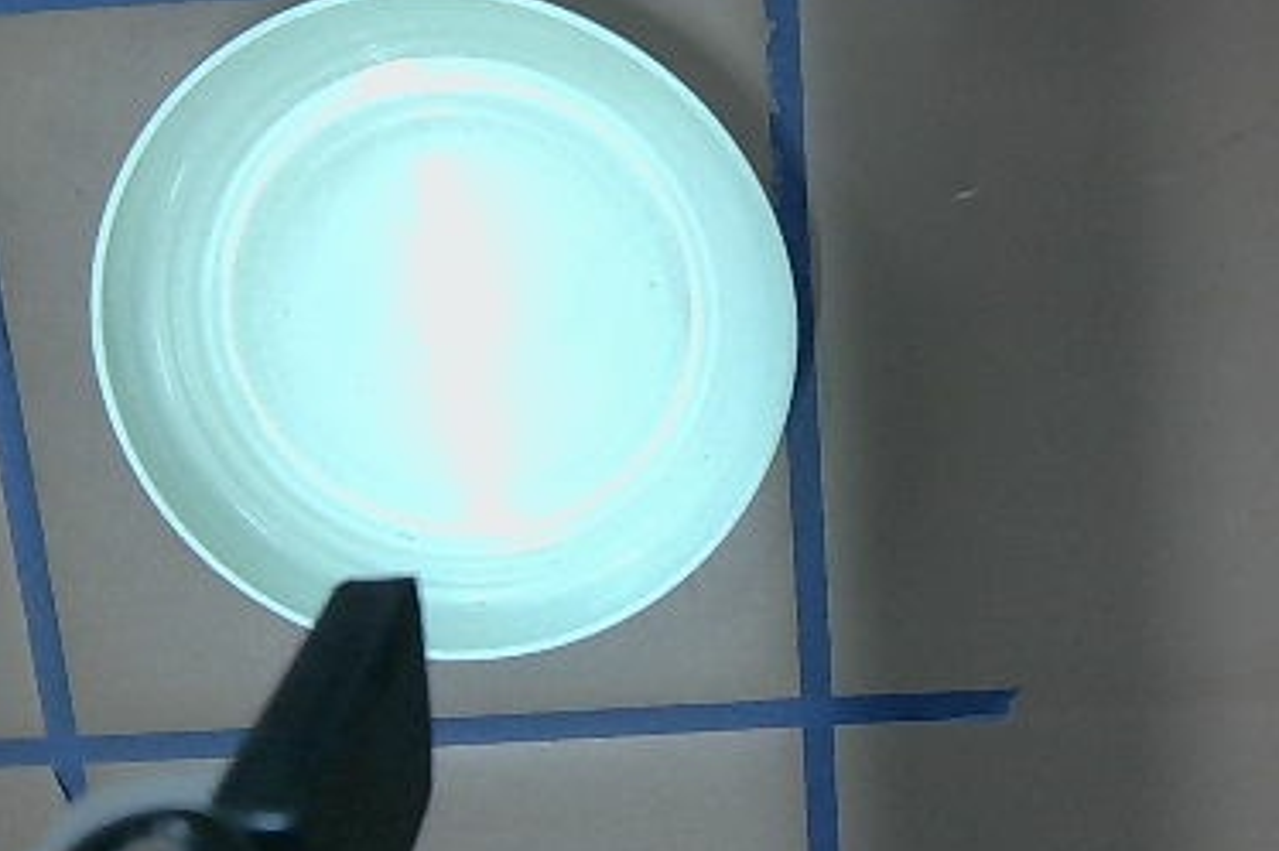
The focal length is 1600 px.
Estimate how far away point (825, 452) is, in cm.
48.5
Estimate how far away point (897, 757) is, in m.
0.507
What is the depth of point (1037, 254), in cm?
47.1
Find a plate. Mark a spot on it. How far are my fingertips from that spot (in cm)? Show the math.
Where the fingertips would meet: at (901, 618), depth ≈ 15.9 cm
Plate: at (442, 305), depth ≈ 46.7 cm
Forward = object depth - fingertip depth = 46.7 - 15.9 = 30.8 cm
Right of the fingertips ≈ -11.2 cm
Down from the fingertips ≈ -1.7 cm
Straight-line distance = √(forward² + right² + down²) = √(30.8² + (-11.2)² + (-1.7)²) = 32.8 cm
